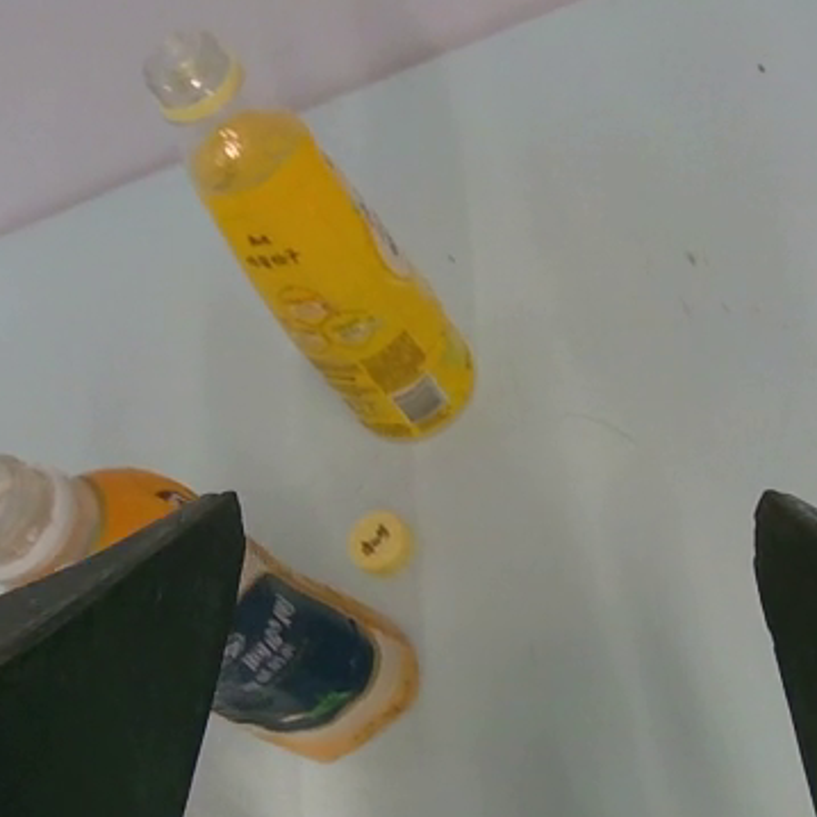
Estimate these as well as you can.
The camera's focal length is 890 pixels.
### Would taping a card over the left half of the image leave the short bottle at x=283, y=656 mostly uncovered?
no

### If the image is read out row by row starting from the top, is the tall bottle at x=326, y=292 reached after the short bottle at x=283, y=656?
no

